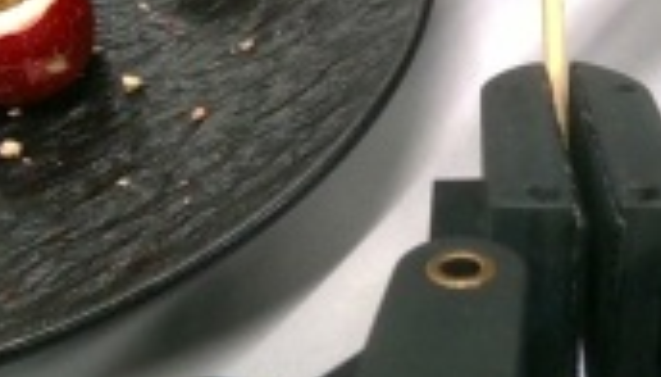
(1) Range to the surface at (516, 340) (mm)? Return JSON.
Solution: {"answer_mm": 63}
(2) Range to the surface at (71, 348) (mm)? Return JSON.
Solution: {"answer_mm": 163}
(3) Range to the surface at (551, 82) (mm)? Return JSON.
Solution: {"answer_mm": 102}
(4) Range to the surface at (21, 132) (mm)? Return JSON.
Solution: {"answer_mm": 178}
